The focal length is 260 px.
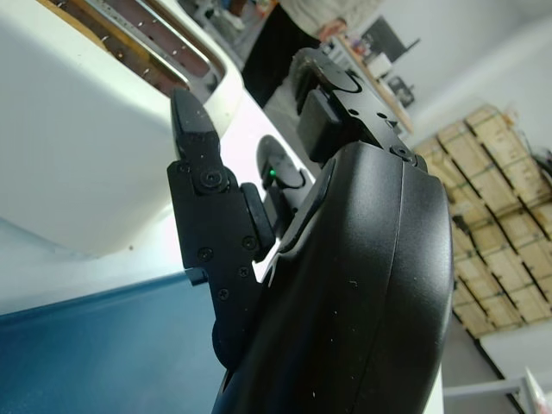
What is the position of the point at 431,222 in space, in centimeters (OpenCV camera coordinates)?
(4.3, 0.5, 6.7)

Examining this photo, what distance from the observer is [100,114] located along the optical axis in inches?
4.47

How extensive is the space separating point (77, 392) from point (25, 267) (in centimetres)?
9.1

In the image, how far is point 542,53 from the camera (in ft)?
6.921

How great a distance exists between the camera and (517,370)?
231.7cm

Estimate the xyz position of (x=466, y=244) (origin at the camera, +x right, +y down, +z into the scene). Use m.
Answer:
(1.815, 0.384, 2.341)

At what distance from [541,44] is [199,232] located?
11.183ft

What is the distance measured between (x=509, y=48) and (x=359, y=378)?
11.101 feet

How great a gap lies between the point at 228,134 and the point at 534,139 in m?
3.057

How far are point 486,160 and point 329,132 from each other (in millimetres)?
2799

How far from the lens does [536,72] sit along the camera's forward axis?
84.70 inches

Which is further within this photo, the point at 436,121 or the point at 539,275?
the point at 436,121

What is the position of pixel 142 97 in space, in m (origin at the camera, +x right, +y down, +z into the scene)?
(-0.054, -0.046, 0.113)

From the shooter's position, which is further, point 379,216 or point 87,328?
point 87,328

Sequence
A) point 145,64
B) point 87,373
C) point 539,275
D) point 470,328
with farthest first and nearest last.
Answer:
point 470,328, point 539,275, point 87,373, point 145,64

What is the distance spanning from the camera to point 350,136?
9.6 centimetres

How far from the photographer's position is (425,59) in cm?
262.7

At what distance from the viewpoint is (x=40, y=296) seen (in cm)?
17.7

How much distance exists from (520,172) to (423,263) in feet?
9.483

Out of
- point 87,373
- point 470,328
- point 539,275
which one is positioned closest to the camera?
point 87,373

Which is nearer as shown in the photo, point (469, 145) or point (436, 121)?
point (469, 145)

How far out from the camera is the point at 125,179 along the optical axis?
0.144 metres

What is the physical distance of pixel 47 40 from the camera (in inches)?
3.78
